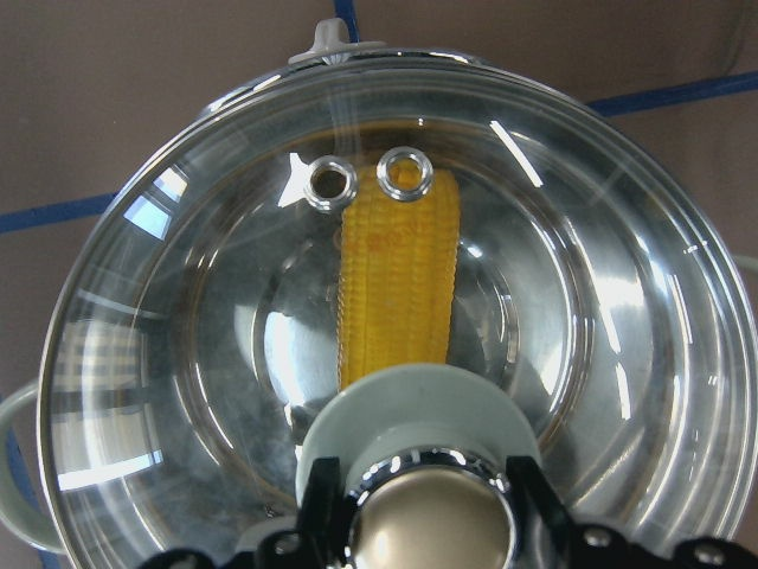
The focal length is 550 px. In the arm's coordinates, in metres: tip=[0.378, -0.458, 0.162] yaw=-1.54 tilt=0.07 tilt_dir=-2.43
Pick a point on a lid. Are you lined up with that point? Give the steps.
Lid: at (590, 296)
Going straight down, the gripper lands at: (423, 486)
Offset right in the picture ≈ 0.084 m
Offset up in the picture ≈ 0.039 m
Picture right, in the arm's axes = (cos(yaw), sin(yaw)) = (cos(-1.54), sin(-1.54)) = (0.031, -1.000)
Picture up, in the arm's axes = (-sin(yaw), cos(yaw)) = (1.000, 0.031)
Move = offset right * picture right + offset up * picture up = 0.084 * (0.031, -1.000) + 0.039 * (1.000, 0.031) = (0.042, -0.083) m
Target = tip + move = (0.378, -0.458) + (0.042, -0.083) = (0.420, -0.541) m
Length of the move = sqrt(0.042^2 + (-0.083)^2) = 0.093 m
Lined up (within 0.02 m)? 0.093 >= 0.02, so no
